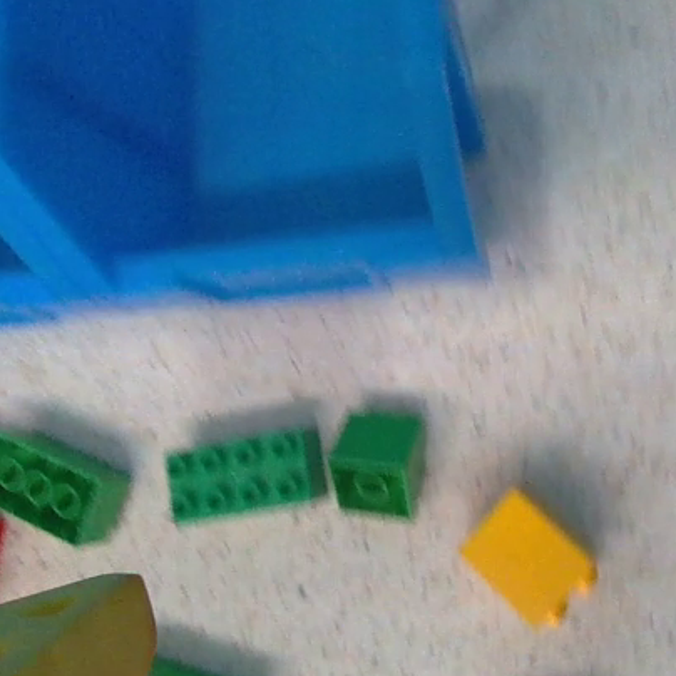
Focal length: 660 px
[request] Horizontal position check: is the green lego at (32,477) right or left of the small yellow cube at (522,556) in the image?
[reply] Left
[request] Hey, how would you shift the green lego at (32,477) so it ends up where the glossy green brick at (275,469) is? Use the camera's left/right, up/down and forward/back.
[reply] 0.115 m right, 0.008 m up and 0.024 m back
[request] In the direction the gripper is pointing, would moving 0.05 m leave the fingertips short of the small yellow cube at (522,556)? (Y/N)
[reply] Y
